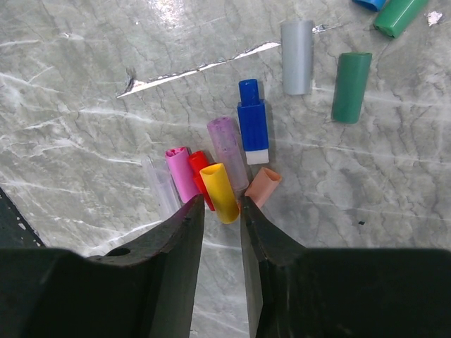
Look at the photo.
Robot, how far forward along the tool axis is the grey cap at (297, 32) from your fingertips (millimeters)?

35

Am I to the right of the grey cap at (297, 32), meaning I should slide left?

no

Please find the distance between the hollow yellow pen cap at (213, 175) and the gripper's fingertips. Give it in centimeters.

2.0

